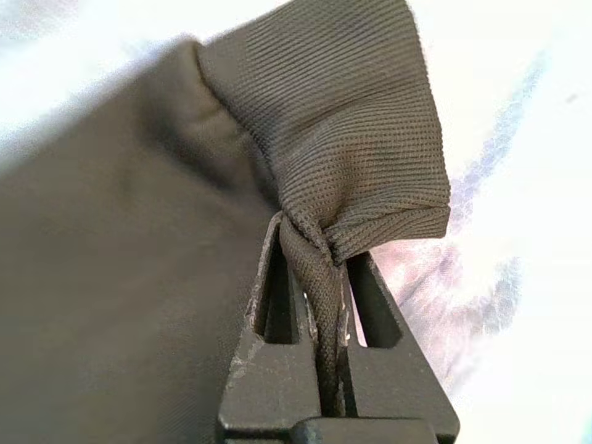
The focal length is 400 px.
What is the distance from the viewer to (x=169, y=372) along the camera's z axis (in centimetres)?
14.1

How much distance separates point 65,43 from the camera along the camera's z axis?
0.173m

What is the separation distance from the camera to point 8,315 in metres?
0.141

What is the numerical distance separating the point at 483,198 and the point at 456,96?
0.175ft

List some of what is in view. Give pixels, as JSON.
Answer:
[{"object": "ribbed cuff", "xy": [362, 142]}]

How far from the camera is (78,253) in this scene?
0.486 feet

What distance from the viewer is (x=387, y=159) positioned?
0.117 metres

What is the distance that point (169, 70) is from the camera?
16.0 centimetres

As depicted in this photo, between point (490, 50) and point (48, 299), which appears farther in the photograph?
point (490, 50)

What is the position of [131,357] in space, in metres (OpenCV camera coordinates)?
(-0.060, 0.049, 0.141)

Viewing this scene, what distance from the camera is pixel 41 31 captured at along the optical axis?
0.172 m

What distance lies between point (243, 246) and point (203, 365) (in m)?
0.046

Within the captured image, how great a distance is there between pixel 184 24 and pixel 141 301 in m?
0.128

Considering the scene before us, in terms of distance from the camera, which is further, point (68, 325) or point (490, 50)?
point (490, 50)

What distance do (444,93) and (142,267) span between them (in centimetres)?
16.4

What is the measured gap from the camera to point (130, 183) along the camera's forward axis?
0.513 feet

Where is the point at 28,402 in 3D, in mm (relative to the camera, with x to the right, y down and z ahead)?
(-95, 64, 134)
